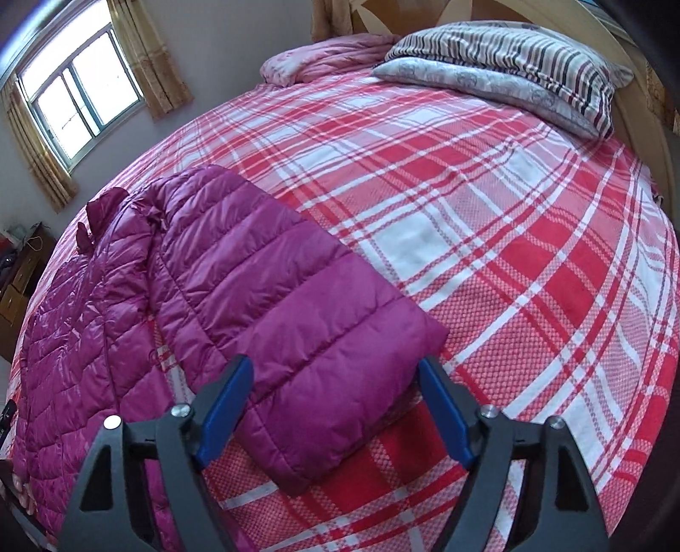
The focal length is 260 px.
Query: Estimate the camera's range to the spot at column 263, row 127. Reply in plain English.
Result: The spot at column 263, row 127 is at a depth of 0.411 metres.
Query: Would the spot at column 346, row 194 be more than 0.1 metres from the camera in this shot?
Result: Yes
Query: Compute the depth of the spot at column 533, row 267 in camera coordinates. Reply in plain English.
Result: From the lens, the spot at column 533, row 267 is about 0.124 metres away.
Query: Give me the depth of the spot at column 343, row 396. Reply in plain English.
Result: Relative to the camera, the spot at column 343, row 396 sits at a depth of 0.105 metres.
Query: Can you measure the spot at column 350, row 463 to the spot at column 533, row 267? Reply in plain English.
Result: A string stretched from the spot at column 350, row 463 to the spot at column 533, row 267 would measure 0.149 metres.
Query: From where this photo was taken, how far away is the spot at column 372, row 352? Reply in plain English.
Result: The distance between the lens and the spot at column 372, row 352 is 0.115 metres.
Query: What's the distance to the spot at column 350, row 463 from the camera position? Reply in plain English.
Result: The estimated depth of the spot at column 350, row 463 from the camera is 0.100 metres.
